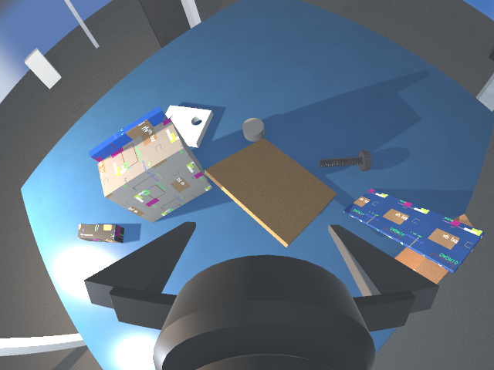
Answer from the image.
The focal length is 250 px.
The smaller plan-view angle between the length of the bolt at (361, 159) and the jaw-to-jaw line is 3°.
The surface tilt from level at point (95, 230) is 0°.
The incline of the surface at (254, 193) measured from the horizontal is 26°.
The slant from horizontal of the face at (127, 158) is 0°.
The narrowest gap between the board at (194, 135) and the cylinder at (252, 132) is 0.082 m.
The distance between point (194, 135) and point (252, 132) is 0.122 m.
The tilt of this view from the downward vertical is 24°.
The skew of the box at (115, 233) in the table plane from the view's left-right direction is 0°.
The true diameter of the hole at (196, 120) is 0.025 m.
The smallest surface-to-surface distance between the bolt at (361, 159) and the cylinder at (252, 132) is 0.122 m.
